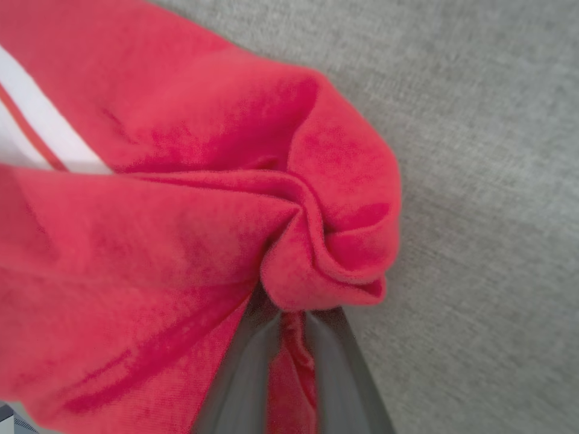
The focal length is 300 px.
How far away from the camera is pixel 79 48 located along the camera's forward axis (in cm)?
9.1

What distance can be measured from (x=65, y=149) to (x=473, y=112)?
0.12m

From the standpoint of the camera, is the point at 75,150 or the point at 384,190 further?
the point at 75,150

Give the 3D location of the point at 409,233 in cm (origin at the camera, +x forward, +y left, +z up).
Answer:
(8.2, -3.3, -0.4)

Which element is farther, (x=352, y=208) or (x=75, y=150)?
(x=75, y=150)

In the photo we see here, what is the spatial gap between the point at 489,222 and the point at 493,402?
0.05 meters

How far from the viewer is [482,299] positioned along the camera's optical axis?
3.15 inches

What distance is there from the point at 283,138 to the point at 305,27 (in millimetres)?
33

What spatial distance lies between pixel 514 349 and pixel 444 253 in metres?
0.03

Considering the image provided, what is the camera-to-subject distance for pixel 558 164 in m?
0.07

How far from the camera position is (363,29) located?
80 mm

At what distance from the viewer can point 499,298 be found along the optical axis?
0.259 feet

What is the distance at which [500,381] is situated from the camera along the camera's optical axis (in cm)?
8.1

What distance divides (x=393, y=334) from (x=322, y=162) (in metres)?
0.05

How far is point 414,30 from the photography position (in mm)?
77

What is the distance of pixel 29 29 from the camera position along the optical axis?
94 mm

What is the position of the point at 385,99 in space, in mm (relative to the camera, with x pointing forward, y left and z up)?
(80, -26, 32)

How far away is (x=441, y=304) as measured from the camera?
82 millimetres

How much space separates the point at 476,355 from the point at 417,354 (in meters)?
0.01

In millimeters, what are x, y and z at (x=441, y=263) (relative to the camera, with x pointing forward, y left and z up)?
(81, -41, -12)
